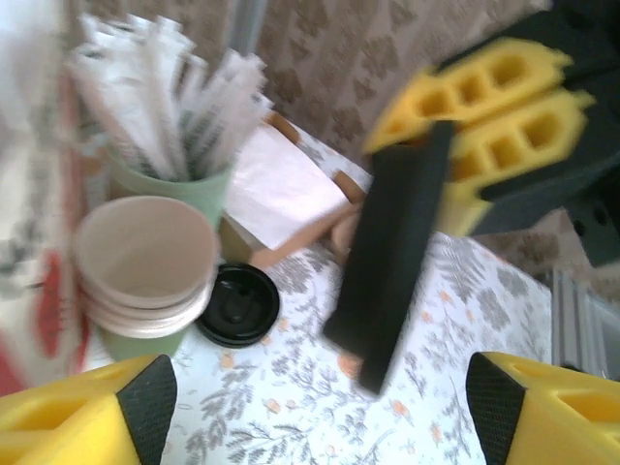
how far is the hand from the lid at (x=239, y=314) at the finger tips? Looks like 31.3 cm.
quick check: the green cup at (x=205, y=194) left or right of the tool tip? I'm going with left.
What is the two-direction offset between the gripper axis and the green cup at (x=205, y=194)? It's 9.3 cm to the left and 3.7 cm down.
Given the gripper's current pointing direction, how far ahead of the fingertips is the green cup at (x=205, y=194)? Estimated 22.9 cm.
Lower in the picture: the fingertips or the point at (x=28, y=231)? In the picture, the fingertips appear lower than the point at (x=28, y=231).
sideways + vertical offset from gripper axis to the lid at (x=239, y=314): The sideways and vertical offset from the gripper's axis to the lid at (x=239, y=314) is 7.9 cm to the left and 17.5 cm down.
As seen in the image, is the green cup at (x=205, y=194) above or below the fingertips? The green cup at (x=205, y=194) appears above the fingertips in the image.
